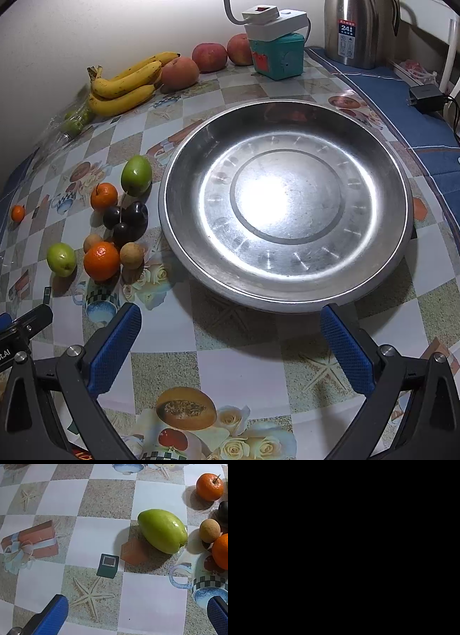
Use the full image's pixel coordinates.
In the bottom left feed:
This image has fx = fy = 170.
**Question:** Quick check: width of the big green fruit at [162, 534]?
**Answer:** Approx. 2.0 inches

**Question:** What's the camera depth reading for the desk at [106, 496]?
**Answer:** Approx. 8.0 inches

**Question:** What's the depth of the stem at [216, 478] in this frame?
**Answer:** Approx. 6.9 inches

